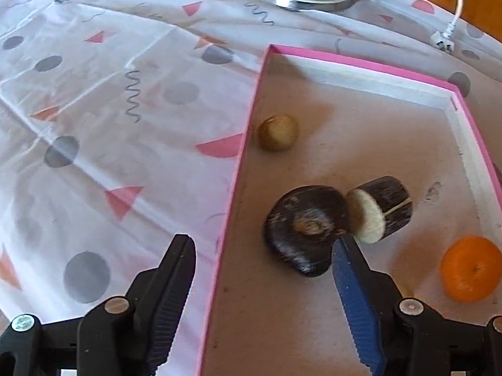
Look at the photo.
Would turning the camera left reduce the error in centring the orange at column 472, row 268?
no
From the camera's viewpoint, on which side of the orange at column 472, row 268 is the small tan round fruit at column 279, row 132 not located: left or right?
right
